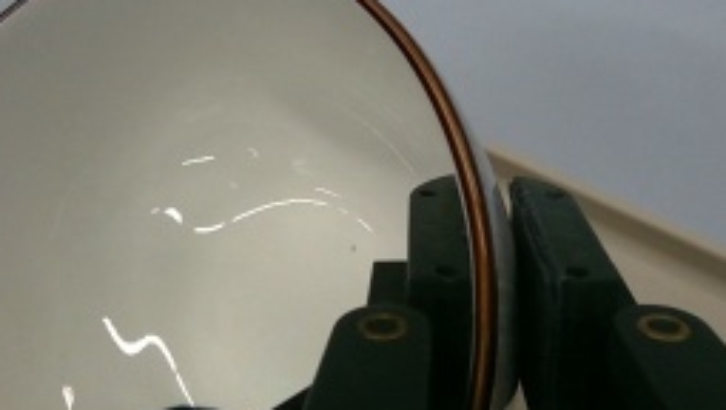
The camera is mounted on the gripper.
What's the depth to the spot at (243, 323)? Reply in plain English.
Roughly 16.9cm.

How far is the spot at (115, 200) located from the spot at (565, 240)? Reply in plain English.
Approximately 12.9cm.

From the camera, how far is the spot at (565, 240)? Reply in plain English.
Roughly 8.1cm from the viewpoint.

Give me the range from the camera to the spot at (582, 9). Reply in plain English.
It's about 19.3cm away.

